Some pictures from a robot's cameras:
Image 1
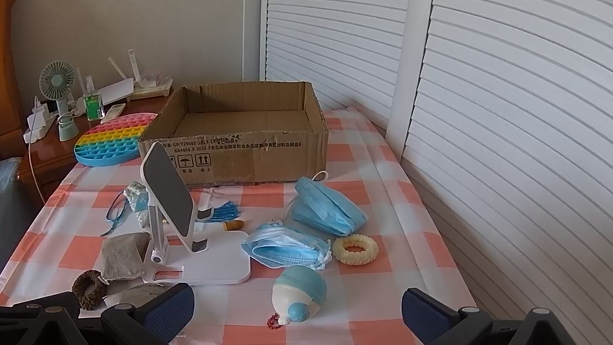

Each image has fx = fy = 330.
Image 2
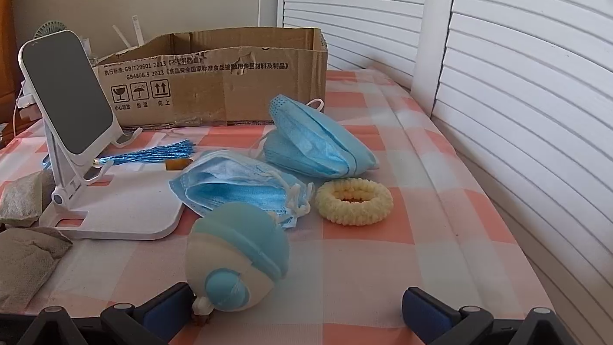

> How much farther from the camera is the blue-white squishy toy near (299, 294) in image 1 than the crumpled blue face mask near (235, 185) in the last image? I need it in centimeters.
7.3
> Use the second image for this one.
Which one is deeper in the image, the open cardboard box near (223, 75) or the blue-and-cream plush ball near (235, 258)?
open cardboard box
